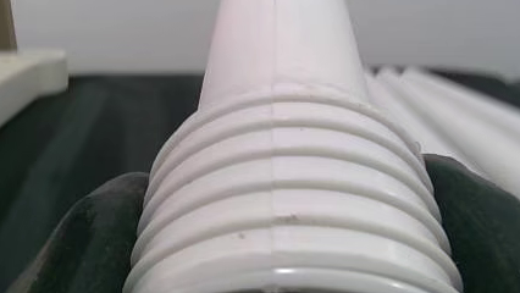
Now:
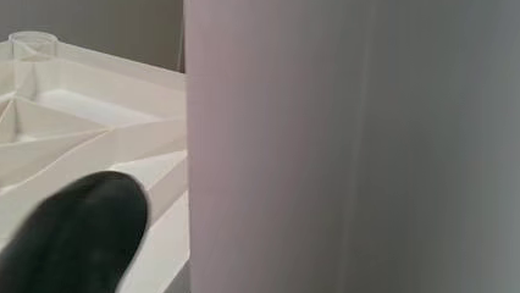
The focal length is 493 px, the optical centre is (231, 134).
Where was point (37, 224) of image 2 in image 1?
on the gripper
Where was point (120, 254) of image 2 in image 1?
on the gripper
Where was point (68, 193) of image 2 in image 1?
on the gripper
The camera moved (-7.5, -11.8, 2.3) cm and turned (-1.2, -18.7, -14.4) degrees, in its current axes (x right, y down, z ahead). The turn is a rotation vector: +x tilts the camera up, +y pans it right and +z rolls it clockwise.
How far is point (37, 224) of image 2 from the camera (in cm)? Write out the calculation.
Same point in image 1: it moves with the camera, so can't triangulate
Estimated depth ≈ 7.2 cm
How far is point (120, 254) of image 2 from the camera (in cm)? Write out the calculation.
Same point in image 1: it moves with the camera, so can't triangulate
Estimated depth ≈ 8.2 cm
